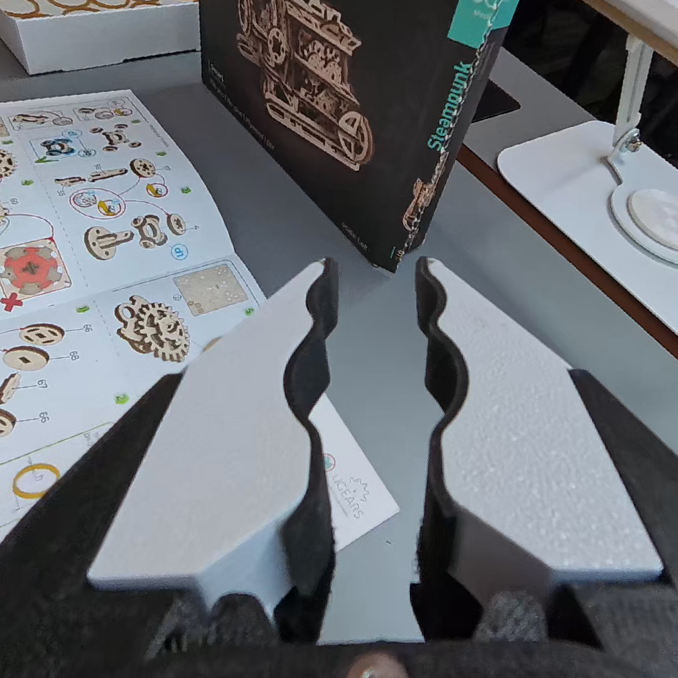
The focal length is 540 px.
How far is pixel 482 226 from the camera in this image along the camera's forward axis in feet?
1.110

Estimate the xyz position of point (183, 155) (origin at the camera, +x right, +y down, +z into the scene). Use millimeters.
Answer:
(-83, -103, 300)

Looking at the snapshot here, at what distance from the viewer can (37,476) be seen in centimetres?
21.0

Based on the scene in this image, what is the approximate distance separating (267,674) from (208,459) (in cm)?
3.3

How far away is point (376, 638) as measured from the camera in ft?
0.668

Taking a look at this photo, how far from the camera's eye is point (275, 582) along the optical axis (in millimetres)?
75

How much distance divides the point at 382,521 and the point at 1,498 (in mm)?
137

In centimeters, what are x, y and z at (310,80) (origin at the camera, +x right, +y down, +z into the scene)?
(-1.3, -13.3, 27.0)

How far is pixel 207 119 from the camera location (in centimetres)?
34.8

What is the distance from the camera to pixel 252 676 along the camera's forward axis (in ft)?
0.176

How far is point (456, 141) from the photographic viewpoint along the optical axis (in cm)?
24.2

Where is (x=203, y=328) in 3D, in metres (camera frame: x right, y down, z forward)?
(-0.060, -0.006, 0.256)

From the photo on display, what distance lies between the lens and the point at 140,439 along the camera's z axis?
0.280 ft

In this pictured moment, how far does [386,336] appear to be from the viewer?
27.5 centimetres
